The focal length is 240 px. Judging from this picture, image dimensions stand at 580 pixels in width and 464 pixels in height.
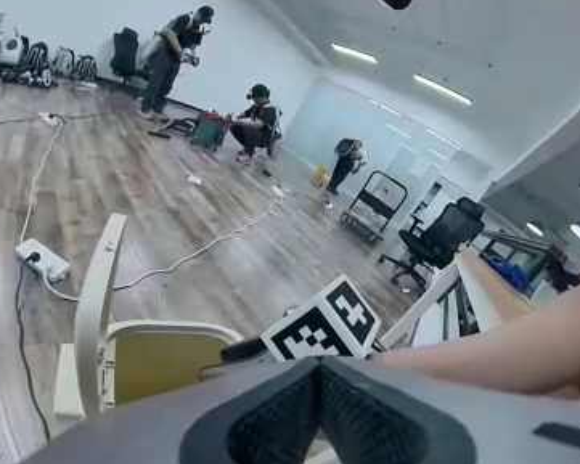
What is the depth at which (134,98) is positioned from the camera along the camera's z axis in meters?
3.68

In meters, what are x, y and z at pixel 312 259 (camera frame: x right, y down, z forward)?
(0.181, 0.221, 1.936)

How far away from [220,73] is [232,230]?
197.43 inches

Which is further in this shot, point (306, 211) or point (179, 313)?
point (306, 211)

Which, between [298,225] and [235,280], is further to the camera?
[298,225]

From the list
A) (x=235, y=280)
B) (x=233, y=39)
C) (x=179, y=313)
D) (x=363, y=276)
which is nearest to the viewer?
(x=179, y=313)

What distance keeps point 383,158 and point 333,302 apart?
627.2cm

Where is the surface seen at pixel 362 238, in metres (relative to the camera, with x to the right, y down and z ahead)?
(0.985, 0.086, 3.200)

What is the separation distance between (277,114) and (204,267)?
2735 mm

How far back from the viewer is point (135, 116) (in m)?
2.85

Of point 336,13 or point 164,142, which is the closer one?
point 164,142

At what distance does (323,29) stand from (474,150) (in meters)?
4.87

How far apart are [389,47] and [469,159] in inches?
131.91

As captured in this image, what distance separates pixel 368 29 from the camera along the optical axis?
4625mm

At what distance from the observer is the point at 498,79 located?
325.9 centimetres

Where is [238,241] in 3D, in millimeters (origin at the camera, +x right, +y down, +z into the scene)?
(-347, 64, 1620)

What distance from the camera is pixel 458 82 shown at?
13.785ft

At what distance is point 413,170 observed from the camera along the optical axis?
5.35m

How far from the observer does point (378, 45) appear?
4.97 m

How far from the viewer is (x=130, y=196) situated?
55.50 inches

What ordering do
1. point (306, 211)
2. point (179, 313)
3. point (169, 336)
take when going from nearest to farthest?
point (169, 336) < point (179, 313) < point (306, 211)

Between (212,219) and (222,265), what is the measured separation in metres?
0.49

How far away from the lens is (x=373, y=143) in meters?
5.80
